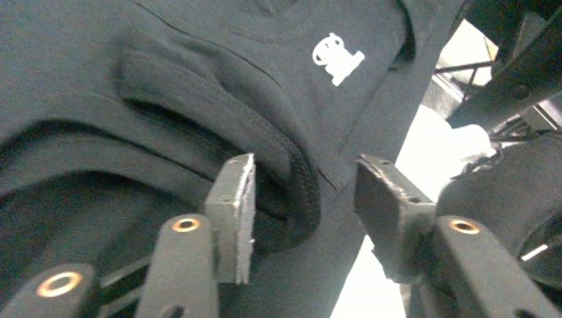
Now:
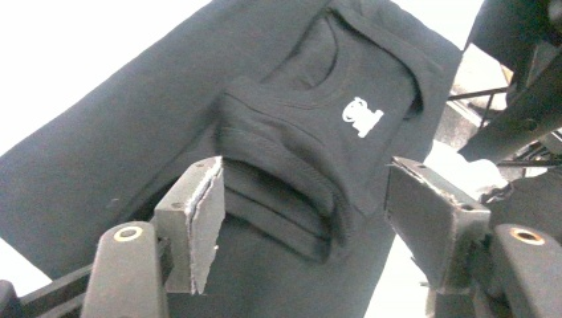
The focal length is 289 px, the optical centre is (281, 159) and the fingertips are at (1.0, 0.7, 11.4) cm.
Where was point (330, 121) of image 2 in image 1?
[295, 60]
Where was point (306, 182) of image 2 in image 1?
[254, 137]
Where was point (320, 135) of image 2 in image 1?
[279, 77]
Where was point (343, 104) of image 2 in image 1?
[314, 40]
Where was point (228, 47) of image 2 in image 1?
out of view
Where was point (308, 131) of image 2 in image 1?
[262, 70]
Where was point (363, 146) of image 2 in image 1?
[338, 97]
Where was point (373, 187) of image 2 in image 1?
[348, 150]
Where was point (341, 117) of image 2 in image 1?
[310, 57]
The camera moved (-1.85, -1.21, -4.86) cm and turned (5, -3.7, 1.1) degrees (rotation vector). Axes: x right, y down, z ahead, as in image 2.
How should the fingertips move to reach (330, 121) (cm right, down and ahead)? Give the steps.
Same point in image 1: (295, 60)
Lens distortion: small
Without the rotation = (295, 60) rotated by (-5, 3.7, -1.1) degrees = (312, 87)
Shift in y = 87 - 121 = -34 px
Pixels from centre = 87 - 159 = -72 px
Depth = (focal length * move down - pixels from centre * move ahead) / shift = (289 * (-1.21) - (-72) * (-4.86)) / (-34) = (-349.69 - 349.92) / (-34) = -699.61 / (-34) = 20.6 cm
Right of the camera = (x - centre x) * depth / focal length = (330 - 281) * 20.6 / 289 = 3.5 cm
Down from the camera = (y - centre y) * depth / focal length = (121 - 159) * 20.6 / 289 = -2.7 cm
From the fingertips = (right, down, depth) - fingertips = (3.5, -2.7, 20.6) - (1.0, 0.7, 11.4) = (2.5, -3.4, 9.2) cm
Between the fingers? no
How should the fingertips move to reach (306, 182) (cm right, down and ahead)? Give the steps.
Same point in image 1: (254, 137)
Lens distortion: small
Without the rotation = (254, 137) rotated by (-5, 3.7, -1.1) degrees = (273, 163)
Shift in x = 273 - 306 = -33 px
Pixels from centre = 273 - 281 = -8 px
Depth = (focal length * move right - pixels from centre * move ahead) / shift = (289 * (-1.85) - (-8) * (-4.86)) / (-33) = (-534.65 - 38.88) / (-33) = -573.53 / (-33) = 17.4 cm
Right of the camera = (x - centre x) * depth / focal length = (306 - 281) * 17.4 / 289 = 1.5 cm
Down from the camera = (y - centre y) * depth / focal length = (182 - 159) * 17.4 / 289 = 1.4 cm
From the fingertips = (right, down, depth) - fingertips = (1.5, 1.4, 17.4) - (1.0, 0.7, 11.4) = (0.5, 0.7, 6.0) cm
Between the fingers? no
